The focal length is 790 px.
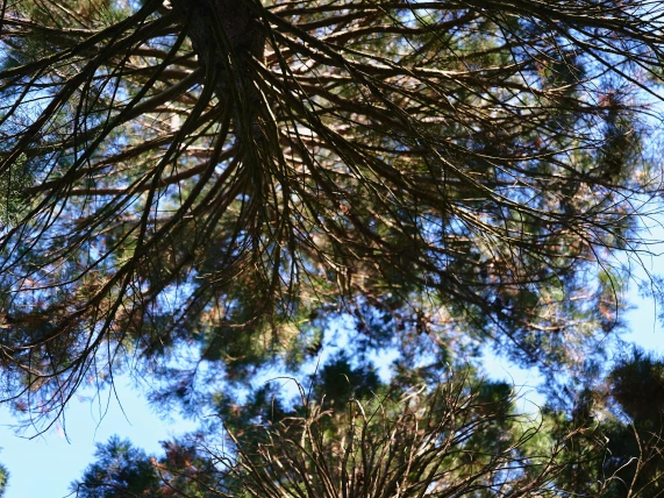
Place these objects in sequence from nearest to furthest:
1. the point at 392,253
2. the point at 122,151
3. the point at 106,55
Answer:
the point at 106,55, the point at 392,253, the point at 122,151

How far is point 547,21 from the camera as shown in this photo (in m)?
2.29

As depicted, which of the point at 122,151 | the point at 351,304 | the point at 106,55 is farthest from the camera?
the point at 351,304

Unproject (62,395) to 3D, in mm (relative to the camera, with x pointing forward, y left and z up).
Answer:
(3282, 1099, -596)

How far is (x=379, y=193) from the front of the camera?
132 inches

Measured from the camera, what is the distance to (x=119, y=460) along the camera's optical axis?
578cm

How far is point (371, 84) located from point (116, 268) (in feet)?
7.80

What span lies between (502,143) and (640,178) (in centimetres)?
135

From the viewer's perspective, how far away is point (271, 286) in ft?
11.6

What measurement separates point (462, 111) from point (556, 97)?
457mm

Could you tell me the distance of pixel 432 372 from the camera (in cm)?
565

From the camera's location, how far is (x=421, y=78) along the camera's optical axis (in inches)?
108

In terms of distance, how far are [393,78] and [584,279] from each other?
1.77 metres

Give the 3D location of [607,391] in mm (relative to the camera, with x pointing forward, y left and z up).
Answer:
(5109, -1804, -933)

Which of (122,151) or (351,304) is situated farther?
(351,304)

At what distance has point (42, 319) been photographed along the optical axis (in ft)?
13.1

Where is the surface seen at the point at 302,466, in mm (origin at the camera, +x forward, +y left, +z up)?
(2602, 95, -711)

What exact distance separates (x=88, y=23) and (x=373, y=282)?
8.44ft

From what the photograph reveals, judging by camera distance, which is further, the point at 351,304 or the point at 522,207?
the point at 351,304

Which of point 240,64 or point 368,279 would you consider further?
point 368,279

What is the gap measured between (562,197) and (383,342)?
2.57m

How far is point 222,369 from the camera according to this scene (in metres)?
6.11

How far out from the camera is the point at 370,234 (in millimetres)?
3783
